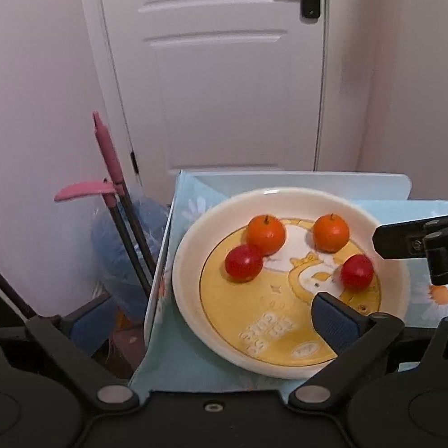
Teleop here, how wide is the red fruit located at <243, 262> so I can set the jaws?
Approx. 1.3 in
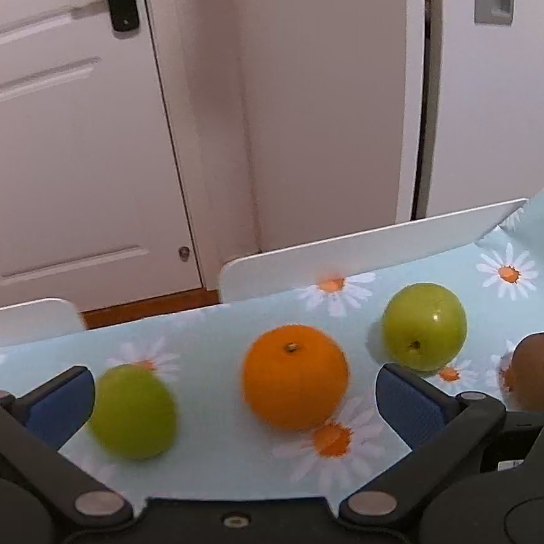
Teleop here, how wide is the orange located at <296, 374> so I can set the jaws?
Approx. 2.3 in
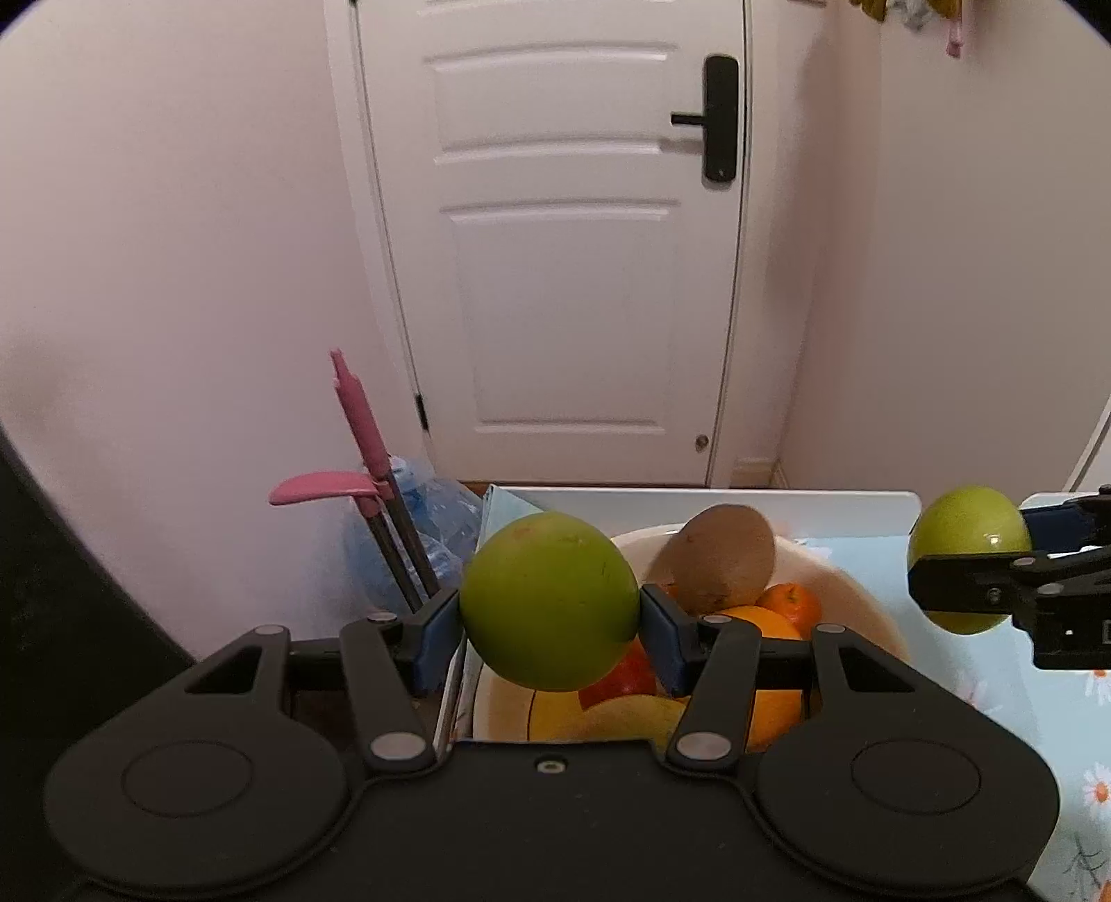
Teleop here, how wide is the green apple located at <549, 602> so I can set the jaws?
Approx. 1.8 in
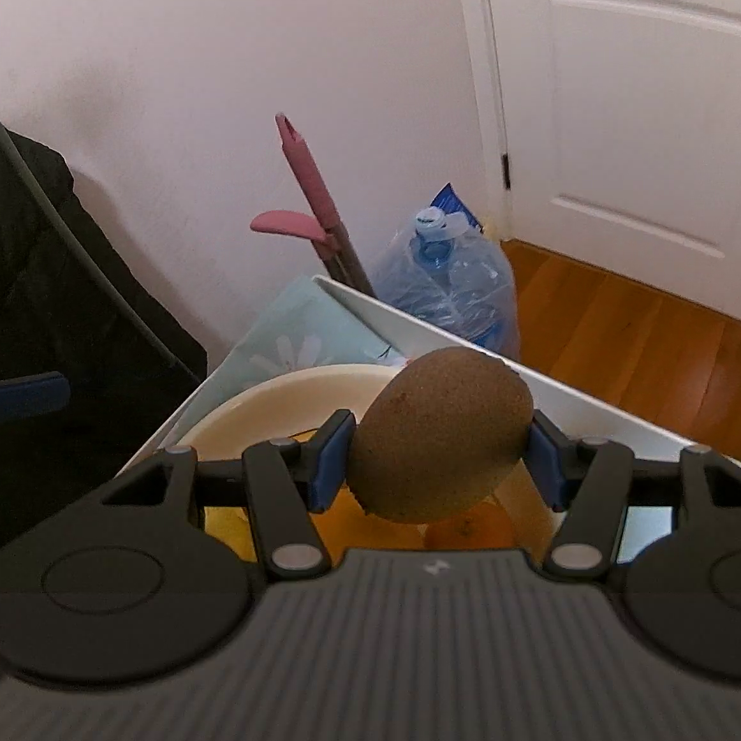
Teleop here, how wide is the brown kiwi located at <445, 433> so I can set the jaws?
Approx. 2.2 in
